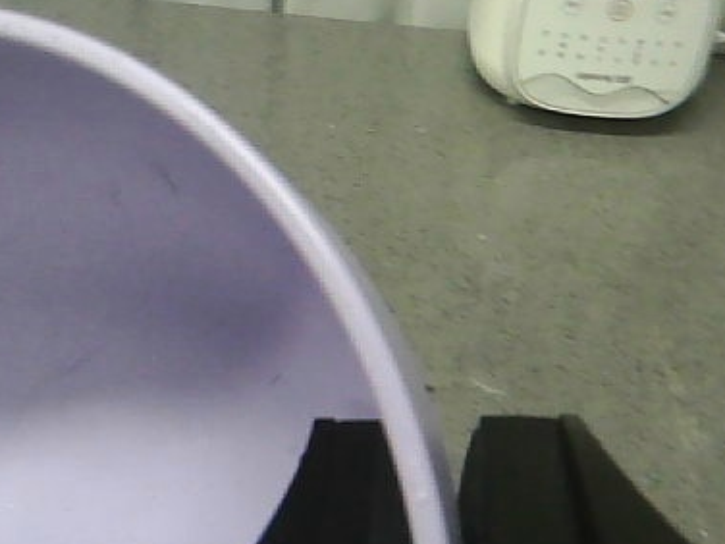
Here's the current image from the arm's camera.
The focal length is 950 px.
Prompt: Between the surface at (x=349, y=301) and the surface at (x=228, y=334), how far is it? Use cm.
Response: About 6.0 cm, straight-line.

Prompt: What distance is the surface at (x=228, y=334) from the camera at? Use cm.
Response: 14.9 cm from the camera.

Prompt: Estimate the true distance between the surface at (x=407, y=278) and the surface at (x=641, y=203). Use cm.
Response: Best guess: 20.6 cm.

